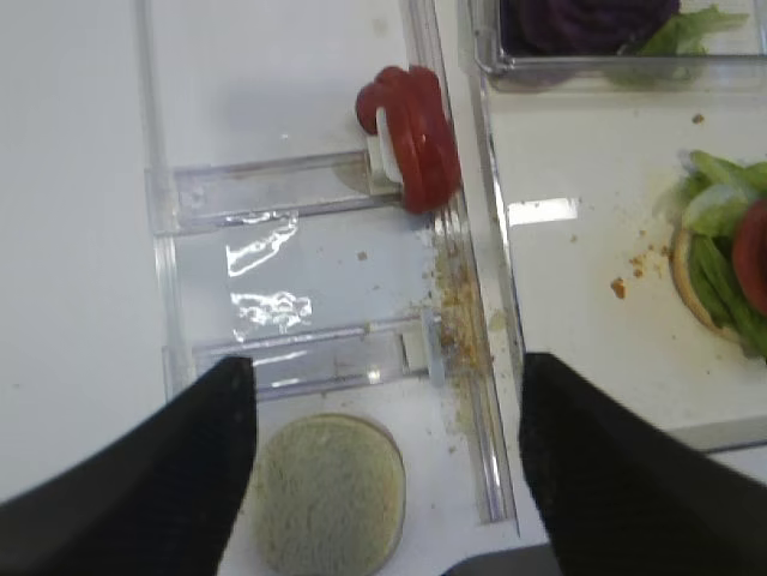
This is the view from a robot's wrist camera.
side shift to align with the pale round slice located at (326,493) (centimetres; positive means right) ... -3.1
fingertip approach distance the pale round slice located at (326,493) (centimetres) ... 14.9
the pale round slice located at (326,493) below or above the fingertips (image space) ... below
